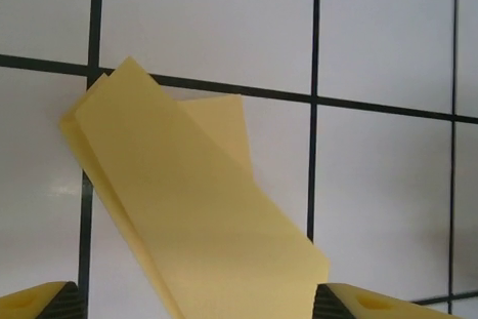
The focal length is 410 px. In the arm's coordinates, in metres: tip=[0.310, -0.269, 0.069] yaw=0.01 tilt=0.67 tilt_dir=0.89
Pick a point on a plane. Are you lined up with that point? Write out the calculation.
Plane: pixel (193, 233)
Going straight down, the gripper lands at: (123, 252)
Gap right in the picture ~ 0.026 m
Gap up in the picture ~ 0.006 m
Picture right, in the arm's axes = (cos(yaw), sin(yaw)) = (cos(0.01), sin(0.01)) = (1.000, 0.010)
Picture up, in the arm's axes = (-sin(yaw), cos(yaw)) = (-0.010, 1.000)
Move = gap right * picture right + gap up * picture up = 0.026 * (1.000, 0.010) + 0.006 * (-0.010, 1.000) = (0.026, 0.006) m
Goal = tip + move = (0.310, -0.269) + (0.026, 0.006) = (0.336, -0.263) m
Distance to move = sqrt(0.026**2 + 0.006**2) = 0.027 m
Lined up (within 0.02 m)? 0.027 >= 0.02, so no
